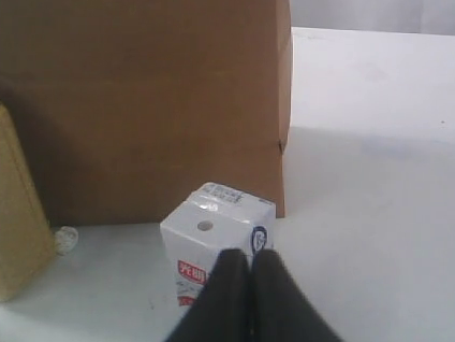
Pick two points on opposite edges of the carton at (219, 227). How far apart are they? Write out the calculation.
Physical size ≈ 5.9 cm
Opposite edges: (170, 264), (259, 198)
Size in the image = sqrt((259 - 170)^2 + (264 - 198)^2) = 111 px
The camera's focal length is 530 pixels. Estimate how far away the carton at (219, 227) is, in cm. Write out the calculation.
Depth = focal length * physical size / size in the image = 530 * 5.9 / 111 = 28.2 cm
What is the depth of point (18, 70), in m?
0.334
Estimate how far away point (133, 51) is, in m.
0.325
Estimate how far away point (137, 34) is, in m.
0.319
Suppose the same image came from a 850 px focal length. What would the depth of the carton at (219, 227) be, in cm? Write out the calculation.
Depth = focal length * physical size / size in the image = 850 * 5.9 / 111 = 45.2 cm
